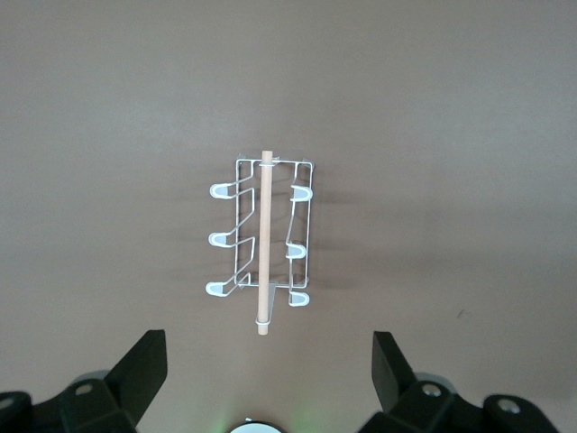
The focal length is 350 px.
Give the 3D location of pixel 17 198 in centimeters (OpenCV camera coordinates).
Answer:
(-50.4, -3.9, 63.7)

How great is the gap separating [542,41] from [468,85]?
13.4 cm

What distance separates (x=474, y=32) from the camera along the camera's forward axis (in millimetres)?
574

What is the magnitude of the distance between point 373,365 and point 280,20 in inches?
22.69

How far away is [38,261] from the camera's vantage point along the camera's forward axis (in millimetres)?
657

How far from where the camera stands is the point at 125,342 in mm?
683

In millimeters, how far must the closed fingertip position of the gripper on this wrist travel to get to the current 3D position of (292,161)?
479

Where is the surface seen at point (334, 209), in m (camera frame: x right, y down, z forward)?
(0.077, -0.019, 0.629)

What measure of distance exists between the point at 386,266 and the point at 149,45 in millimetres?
568

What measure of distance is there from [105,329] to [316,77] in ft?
2.03

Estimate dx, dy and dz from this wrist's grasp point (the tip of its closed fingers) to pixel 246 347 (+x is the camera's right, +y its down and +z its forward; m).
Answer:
(-0.077, 0.186, 0.516)

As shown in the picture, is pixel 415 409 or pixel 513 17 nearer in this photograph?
pixel 415 409

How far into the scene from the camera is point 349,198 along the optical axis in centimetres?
62.6

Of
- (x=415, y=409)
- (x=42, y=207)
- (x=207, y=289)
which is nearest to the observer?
(x=415, y=409)

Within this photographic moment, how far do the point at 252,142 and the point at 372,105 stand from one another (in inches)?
8.49

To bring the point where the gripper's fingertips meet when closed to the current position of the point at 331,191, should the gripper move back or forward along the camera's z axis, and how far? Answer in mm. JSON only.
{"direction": "forward", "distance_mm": 460}

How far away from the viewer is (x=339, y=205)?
24.72 inches

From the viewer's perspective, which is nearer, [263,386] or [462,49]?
[462,49]

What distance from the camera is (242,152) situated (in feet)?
2.02

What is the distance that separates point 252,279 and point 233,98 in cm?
32.5

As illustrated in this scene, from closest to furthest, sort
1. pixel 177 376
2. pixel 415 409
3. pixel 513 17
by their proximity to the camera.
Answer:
pixel 415 409
pixel 513 17
pixel 177 376

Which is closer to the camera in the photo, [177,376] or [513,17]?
[513,17]

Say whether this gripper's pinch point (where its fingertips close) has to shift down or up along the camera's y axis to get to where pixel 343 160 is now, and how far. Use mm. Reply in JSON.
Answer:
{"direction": "up", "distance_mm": 168}

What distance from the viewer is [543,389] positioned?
68.4 cm

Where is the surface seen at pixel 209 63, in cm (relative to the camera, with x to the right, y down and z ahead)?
(-13.9, -26.6, 59.1)

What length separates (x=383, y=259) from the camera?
2.112ft

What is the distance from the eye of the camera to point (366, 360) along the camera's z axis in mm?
680
